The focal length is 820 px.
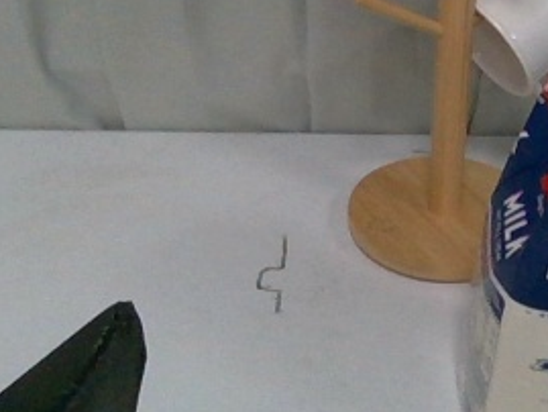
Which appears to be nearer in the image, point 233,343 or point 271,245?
point 233,343

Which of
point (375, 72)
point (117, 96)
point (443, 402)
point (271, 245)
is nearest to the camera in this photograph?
point (443, 402)

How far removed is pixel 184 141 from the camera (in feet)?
2.104

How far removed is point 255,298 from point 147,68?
0.209 meters

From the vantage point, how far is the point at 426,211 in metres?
0.526

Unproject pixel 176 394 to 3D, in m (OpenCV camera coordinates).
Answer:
(-0.049, 0.096, 0.436)

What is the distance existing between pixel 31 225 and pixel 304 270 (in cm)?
18.8

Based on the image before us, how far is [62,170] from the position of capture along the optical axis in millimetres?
619

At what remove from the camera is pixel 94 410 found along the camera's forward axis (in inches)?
3.59

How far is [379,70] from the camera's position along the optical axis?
580 mm

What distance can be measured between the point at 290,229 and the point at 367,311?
9.2 centimetres

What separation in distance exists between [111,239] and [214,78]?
14.3 centimetres

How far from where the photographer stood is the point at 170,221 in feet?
1.831

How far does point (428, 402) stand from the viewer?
0.417 metres

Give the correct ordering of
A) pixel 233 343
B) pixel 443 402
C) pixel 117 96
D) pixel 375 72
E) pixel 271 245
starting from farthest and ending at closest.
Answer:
1. pixel 117 96
2. pixel 375 72
3. pixel 271 245
4. pixel 233 343
5. pixel 443 402

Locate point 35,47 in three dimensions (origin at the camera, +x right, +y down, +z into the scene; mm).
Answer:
(-169, -114, 603)

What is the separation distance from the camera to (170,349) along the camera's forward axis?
464 mm

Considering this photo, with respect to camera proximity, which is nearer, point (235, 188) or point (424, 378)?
point (424, 378)

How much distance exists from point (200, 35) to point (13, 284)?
20.6 cm

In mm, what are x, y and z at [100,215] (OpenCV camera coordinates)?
(-115, 5, 570)

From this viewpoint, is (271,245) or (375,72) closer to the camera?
(271,245)

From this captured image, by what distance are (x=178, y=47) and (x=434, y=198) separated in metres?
0.214

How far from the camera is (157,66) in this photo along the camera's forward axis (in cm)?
60.2
